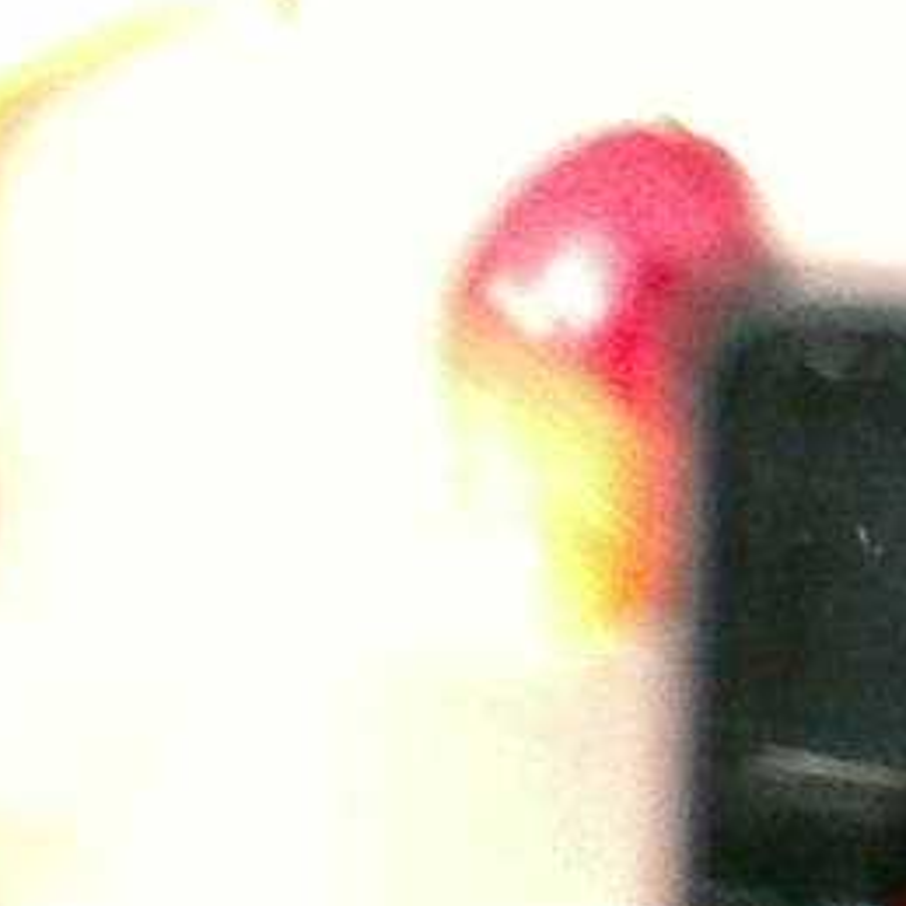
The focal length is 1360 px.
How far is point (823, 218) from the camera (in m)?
0.296
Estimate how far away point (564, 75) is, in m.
0.295
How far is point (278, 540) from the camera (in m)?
0.338
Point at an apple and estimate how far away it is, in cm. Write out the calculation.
Location: (592, 281)
Endpoints: (524, 569), (651, 125)
Size in pixels = sqrt((651 - 524)^2 + (569 - 125)^2) = 462 px
Real size: about 9.1 cm
Depth = focal length * real size / size in pixels = 1360 * 9.1 / 462 = 26.8 cm
